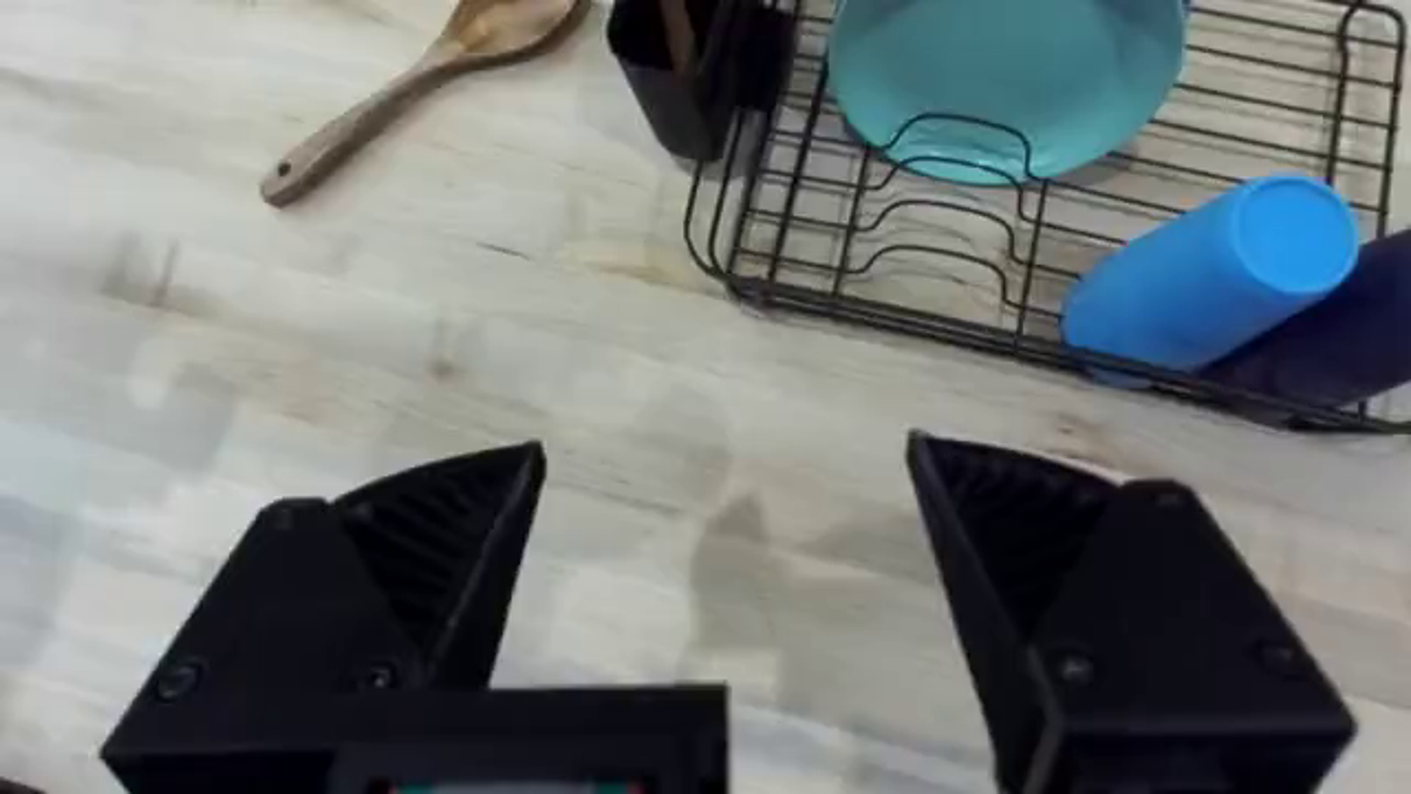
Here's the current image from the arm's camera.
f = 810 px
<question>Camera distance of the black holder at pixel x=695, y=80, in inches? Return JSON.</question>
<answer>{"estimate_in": 15.6}</answer>
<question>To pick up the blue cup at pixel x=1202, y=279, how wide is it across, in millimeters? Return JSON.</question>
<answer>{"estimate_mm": 66}</answer>
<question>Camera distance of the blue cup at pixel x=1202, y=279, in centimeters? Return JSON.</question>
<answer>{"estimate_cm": 34.4}</answer>
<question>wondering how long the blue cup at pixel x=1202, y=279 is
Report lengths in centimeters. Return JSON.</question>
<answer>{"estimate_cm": 13.7}</answer>
